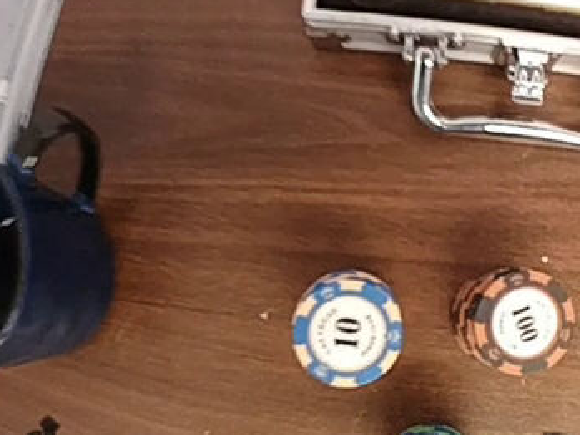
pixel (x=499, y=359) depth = 195 millimetres
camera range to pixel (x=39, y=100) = 292 millimetres
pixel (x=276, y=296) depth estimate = 253 millimetres
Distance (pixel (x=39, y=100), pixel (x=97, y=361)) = 149 millimetres
